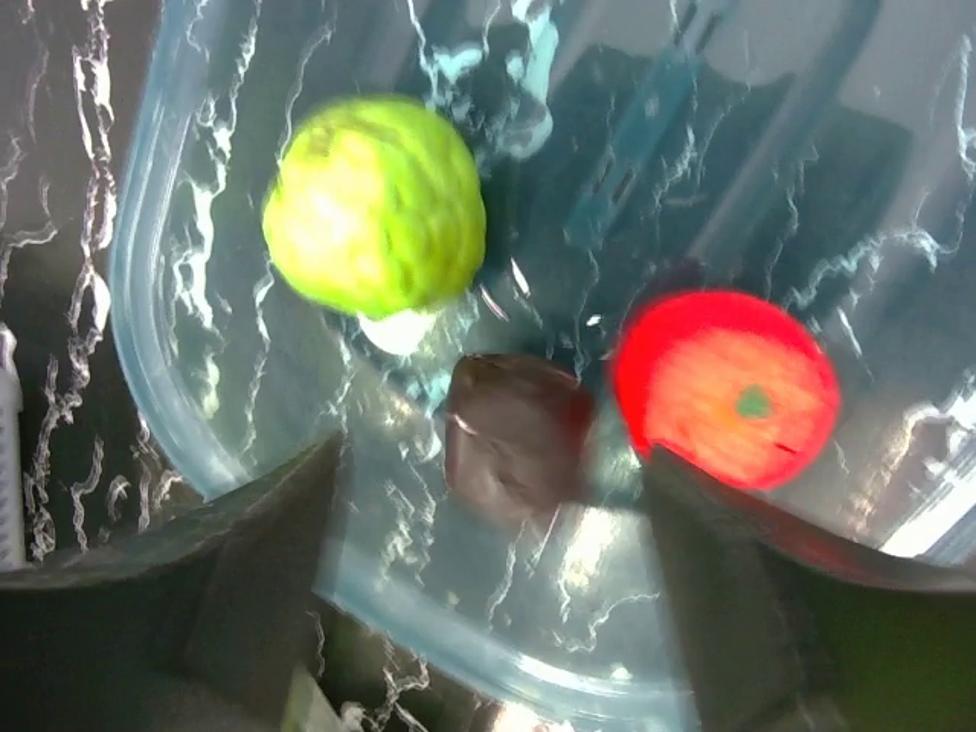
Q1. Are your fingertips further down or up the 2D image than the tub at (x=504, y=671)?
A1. up

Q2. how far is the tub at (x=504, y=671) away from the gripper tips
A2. 18.2 centimetres

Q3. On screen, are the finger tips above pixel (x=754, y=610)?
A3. yes

